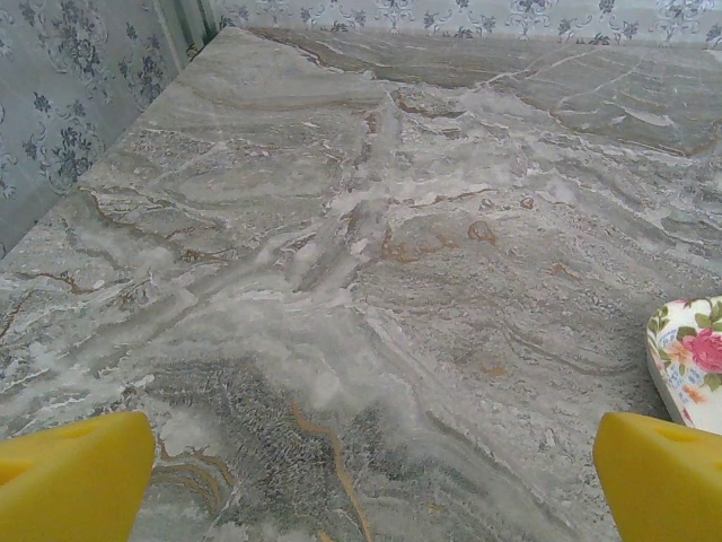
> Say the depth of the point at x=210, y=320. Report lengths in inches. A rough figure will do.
8 inches
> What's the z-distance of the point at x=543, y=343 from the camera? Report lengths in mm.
178 millimeters
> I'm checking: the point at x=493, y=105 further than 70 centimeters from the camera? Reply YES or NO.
NO
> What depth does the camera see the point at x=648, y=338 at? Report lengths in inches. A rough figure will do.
6 inches
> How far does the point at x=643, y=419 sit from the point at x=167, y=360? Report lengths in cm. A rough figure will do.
17 centimeters
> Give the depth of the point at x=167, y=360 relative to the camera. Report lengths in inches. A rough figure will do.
7 inches
